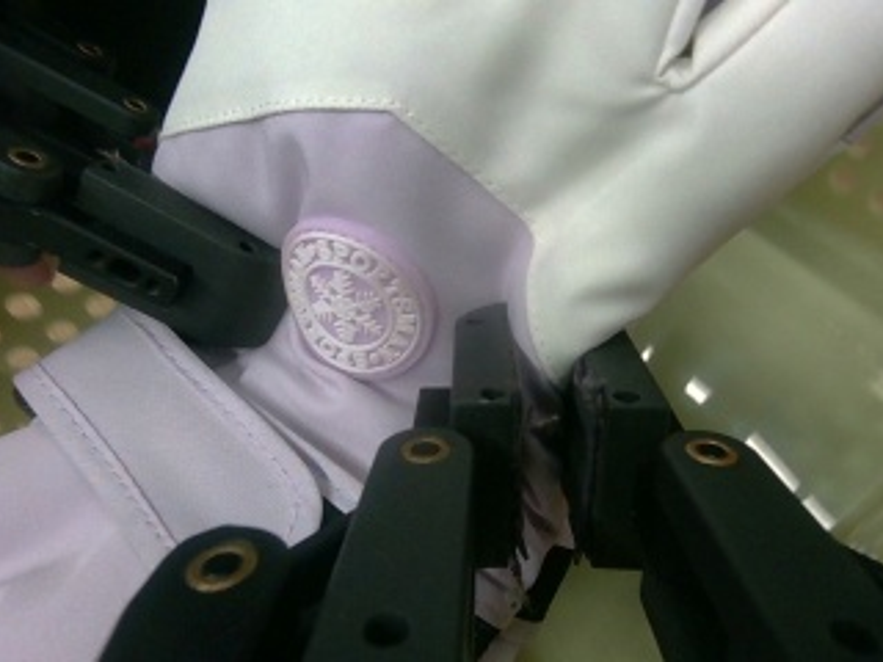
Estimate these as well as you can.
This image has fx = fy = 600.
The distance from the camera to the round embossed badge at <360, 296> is 97 mm.
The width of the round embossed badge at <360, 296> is 29 mm.
